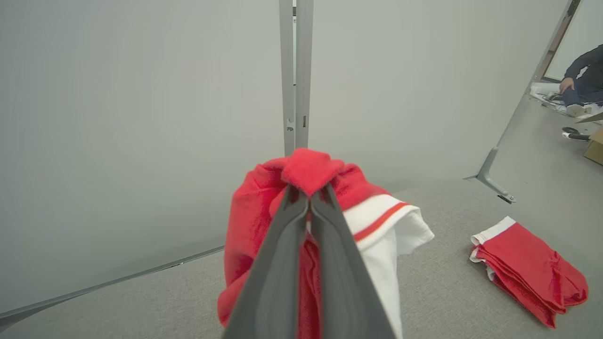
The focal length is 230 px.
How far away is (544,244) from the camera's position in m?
0.417

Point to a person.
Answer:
[584,76]

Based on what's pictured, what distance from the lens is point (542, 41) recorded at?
84.8 centimetres

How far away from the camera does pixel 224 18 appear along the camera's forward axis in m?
0.465

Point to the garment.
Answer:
(311, 170)

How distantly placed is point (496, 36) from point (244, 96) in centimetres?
87.8

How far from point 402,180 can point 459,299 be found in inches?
26.11

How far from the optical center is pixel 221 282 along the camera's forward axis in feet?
1.279

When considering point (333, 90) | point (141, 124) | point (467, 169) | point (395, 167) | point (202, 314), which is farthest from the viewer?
point (467, 169)

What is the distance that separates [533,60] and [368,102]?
2.585 feet

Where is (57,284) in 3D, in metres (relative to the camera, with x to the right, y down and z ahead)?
(-0.693, 0.349, 0.613)

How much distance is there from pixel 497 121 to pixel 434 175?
0.374 meters

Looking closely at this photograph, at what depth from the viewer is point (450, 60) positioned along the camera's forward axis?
74.7 centimetres

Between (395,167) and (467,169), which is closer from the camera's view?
(395,167)

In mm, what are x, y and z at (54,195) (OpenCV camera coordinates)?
(-562, 76, 501)

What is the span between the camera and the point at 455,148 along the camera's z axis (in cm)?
100.2

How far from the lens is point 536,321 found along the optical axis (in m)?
0.338

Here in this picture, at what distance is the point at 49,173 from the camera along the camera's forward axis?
475 millimetres

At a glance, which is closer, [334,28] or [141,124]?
[141,124]
